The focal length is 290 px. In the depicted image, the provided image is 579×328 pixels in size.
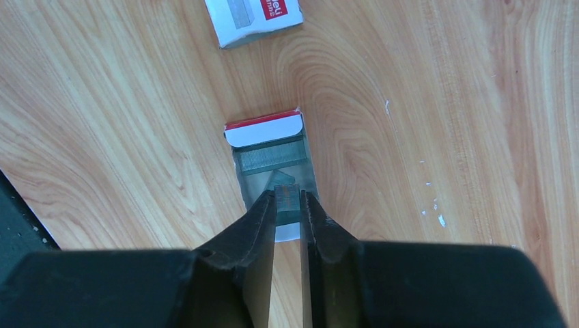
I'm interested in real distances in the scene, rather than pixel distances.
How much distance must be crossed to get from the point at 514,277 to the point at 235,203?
14.4cm

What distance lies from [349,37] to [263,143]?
0.217ft

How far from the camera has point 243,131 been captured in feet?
0.462

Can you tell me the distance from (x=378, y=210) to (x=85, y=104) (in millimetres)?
166

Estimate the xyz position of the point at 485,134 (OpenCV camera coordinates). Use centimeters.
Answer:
(11.0, -1.5, 16.0)

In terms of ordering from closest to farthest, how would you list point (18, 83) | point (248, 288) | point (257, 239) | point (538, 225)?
point (248, 288), point (257, 239), point (18, 83), point (538, 225)

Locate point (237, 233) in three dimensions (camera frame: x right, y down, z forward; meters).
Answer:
(-0.015, 0.022, 0.089)

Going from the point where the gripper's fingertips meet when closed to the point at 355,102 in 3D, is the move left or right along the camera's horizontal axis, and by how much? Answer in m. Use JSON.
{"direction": "right", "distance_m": 0.041}

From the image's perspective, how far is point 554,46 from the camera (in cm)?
14.8

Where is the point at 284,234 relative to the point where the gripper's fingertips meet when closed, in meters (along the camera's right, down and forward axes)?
(0.005, 0.021, 0.011)

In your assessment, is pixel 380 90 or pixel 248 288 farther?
pixel 380 90

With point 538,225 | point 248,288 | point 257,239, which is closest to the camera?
point 248,288

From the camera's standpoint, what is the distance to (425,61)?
0.147 metres

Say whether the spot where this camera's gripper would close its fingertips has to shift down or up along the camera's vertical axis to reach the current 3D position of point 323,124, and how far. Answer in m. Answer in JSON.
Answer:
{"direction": "up", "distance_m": 0.038}

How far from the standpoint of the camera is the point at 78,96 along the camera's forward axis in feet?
0.467

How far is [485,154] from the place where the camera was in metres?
0.164

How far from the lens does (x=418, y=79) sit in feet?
0.490

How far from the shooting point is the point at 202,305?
0.140ft

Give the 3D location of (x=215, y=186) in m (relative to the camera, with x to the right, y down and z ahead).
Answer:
(-0.039, 0.013, 0.160)

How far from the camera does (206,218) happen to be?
16.6 cm

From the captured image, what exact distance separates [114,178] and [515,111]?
219 millimetres

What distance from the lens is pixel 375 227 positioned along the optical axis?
174 millimetres

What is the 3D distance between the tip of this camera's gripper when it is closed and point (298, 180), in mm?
17

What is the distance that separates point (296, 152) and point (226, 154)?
37mm

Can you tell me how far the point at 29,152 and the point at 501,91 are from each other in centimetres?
24.8

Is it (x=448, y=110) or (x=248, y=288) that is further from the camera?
(x=448, y=110)

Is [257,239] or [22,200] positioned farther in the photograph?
[22,200]
